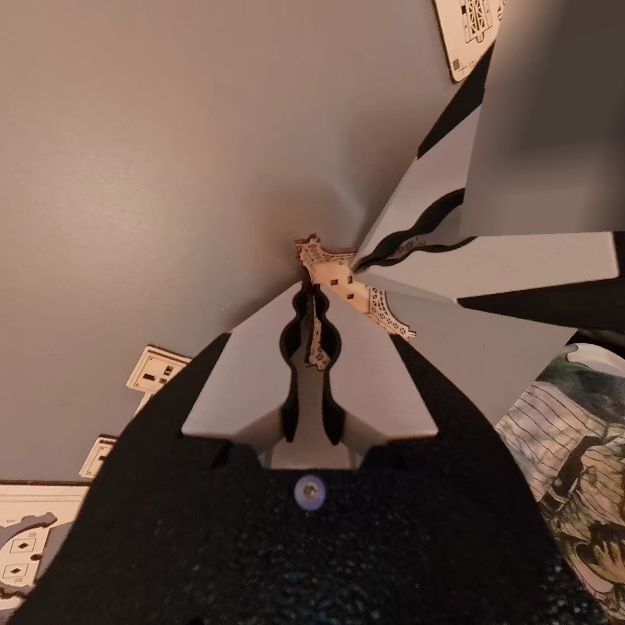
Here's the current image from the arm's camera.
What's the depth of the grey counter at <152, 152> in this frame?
Roughly 115 mm
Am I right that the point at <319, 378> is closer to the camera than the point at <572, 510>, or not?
Yes
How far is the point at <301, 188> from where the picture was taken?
Roughly 141 mm
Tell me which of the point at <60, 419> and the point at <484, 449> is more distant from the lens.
The point at <60, 419>
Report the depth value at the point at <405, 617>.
Roughly 37 mm
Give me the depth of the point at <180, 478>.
Roughly 56 mm
